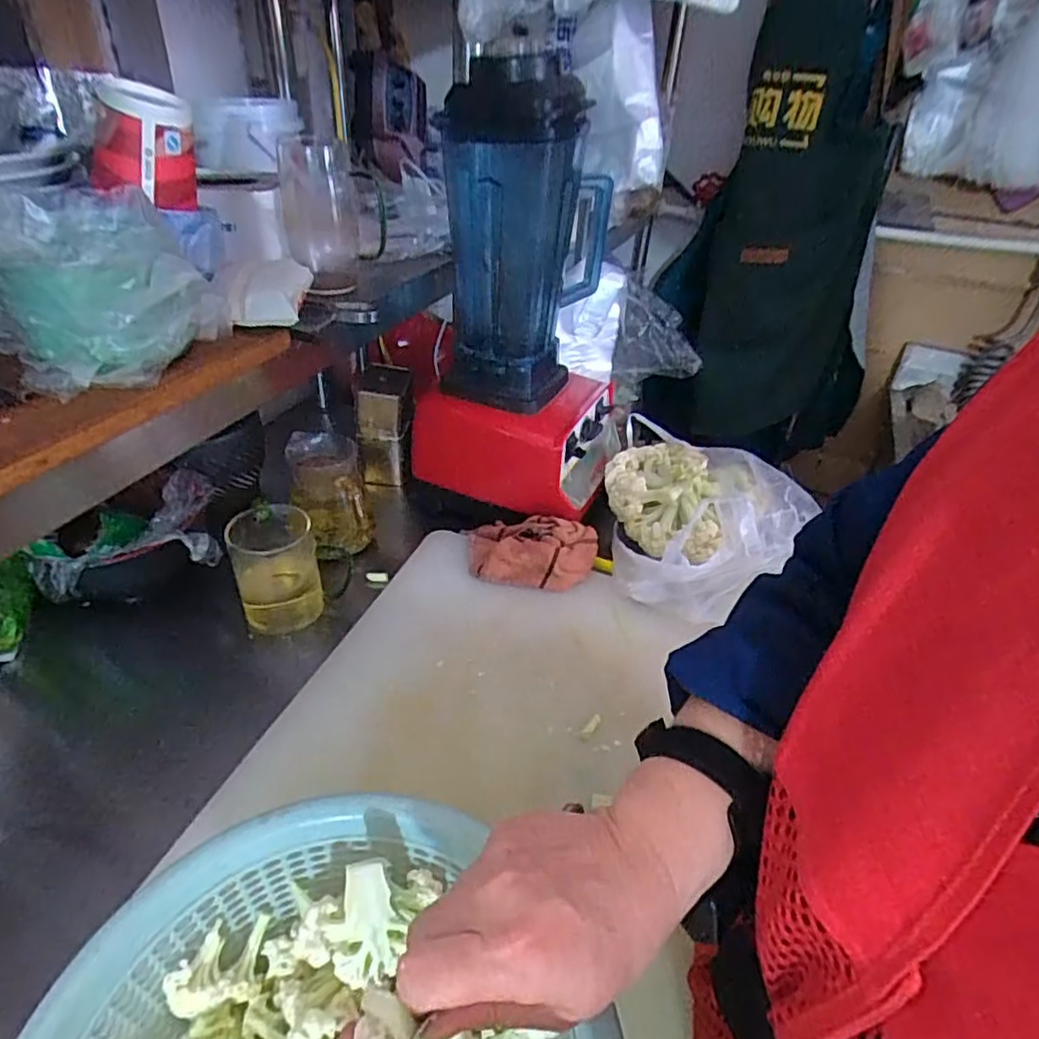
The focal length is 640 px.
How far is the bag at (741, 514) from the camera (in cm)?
75.3
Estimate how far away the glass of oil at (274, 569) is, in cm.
67.0
